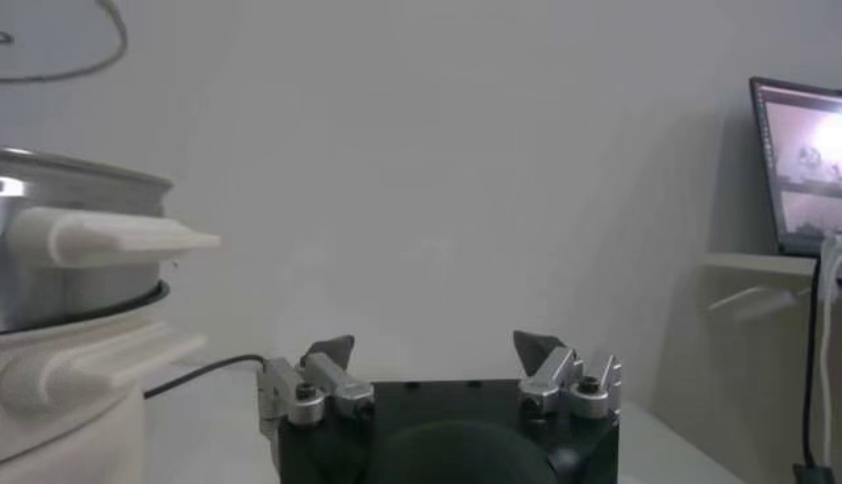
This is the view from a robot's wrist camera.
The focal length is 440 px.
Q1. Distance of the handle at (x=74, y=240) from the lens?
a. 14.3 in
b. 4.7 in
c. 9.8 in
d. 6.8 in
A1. d.

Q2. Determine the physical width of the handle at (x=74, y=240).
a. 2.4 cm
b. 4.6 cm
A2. a.

